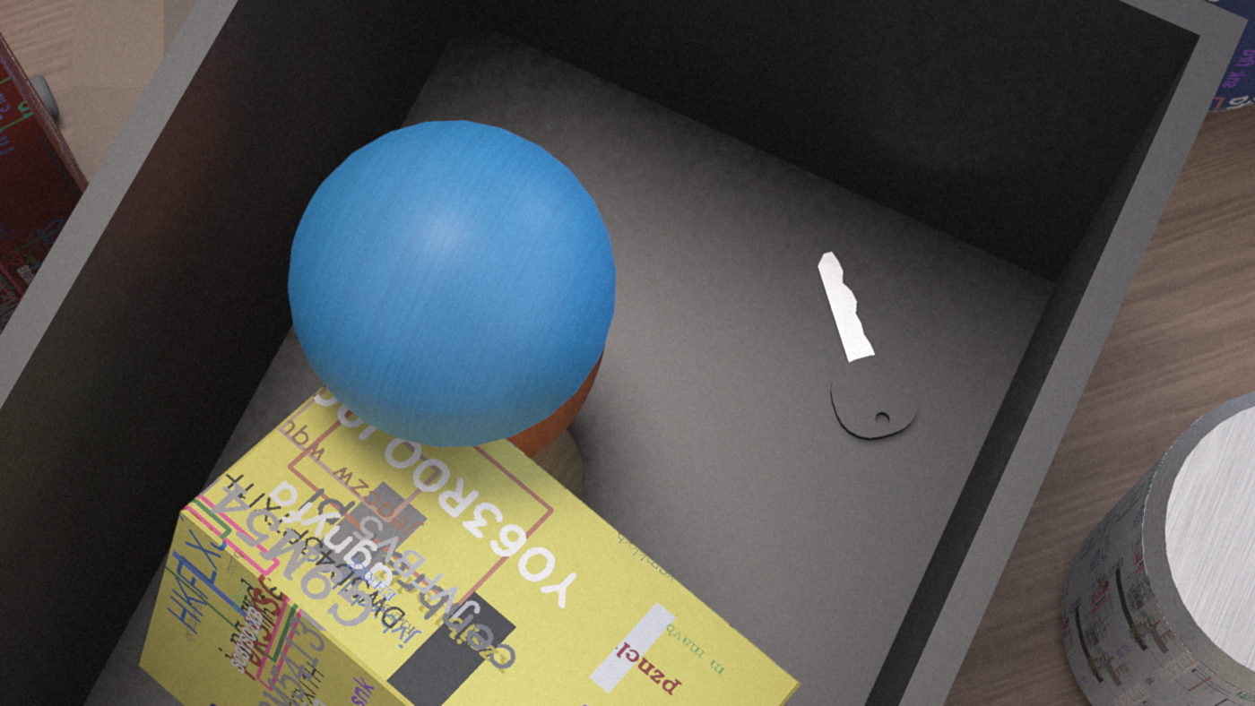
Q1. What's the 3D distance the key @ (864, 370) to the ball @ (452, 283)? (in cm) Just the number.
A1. 20.8

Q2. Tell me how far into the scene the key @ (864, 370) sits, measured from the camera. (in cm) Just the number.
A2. 63.9

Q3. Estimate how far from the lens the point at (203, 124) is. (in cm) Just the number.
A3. 50.5

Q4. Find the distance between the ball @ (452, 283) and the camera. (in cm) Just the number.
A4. 45.8

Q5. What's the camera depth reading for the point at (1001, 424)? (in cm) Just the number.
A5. 57.7

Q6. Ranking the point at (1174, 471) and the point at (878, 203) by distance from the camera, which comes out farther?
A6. point at (878, 203)

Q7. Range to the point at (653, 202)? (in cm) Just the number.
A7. 65.6

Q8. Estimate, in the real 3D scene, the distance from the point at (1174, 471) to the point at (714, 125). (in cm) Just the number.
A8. 18.9

